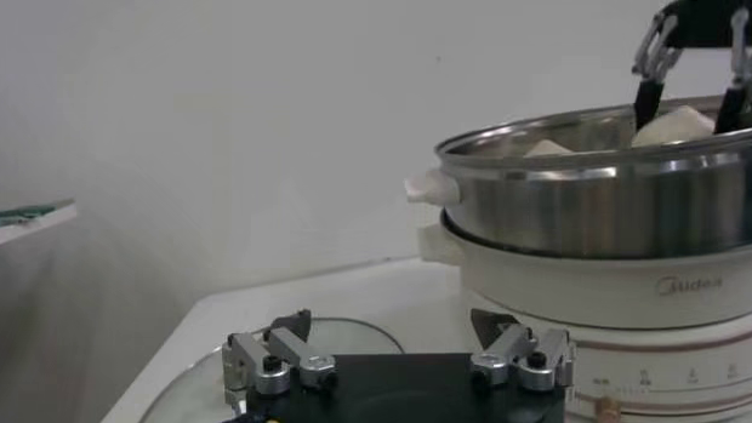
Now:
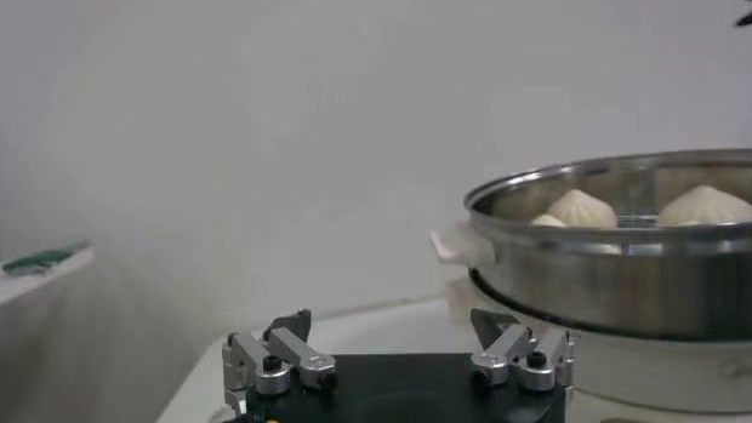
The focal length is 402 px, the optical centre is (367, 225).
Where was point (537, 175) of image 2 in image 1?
[509, 128]
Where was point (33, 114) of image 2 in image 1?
[11, 70]
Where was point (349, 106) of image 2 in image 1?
[332, 64]
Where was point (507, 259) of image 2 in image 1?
[472, 195]
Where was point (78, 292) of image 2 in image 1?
[64, 252]
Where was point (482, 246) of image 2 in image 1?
[448, 185]
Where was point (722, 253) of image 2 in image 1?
[668, 173]
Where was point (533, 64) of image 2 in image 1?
[515, 23]
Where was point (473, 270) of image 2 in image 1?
[444, 215]
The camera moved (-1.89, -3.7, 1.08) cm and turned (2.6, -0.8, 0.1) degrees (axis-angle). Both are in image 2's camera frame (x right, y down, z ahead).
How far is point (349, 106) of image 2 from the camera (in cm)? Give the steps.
Match in image 1: (332, 64)
Lens distortion: small
Without the rotation = (332, 64) rotated by (-2.6, 0.8, -0.1) degrees = (338, 85)
Shift in y = 85 - 106 = -21 px
Pixels from centre = 85 - 225 = -140 px
Depth = (focal length * move down - pixels from centre * move ahead) / shift = (402 * (-3.7) - (-140) * 1.08) / (-21) = (-1487.4 - (-151.2)) / (-21) = -1336.2 / (-21) = 63.6 cm
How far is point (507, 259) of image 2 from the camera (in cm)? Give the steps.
Match in image 1: (472, 195)
Lens distortion: small
Without the rotation = (472, 195) rotated by (-2.6, 0.8, -0.1) degrees = (478, 213)
Shift in y = 213 - 259 = -46 px
Pixels from centre = 213 - 225 = -12 px
Depth = (focal length * move down - pixels from centre * move ahead) / shift = (402 * (-3.7) - (-12) * 1.08) / (-46) = (-1487.4 - (-12.96)) / (-46) = -1474.44 / (-46) = 32.1 cm
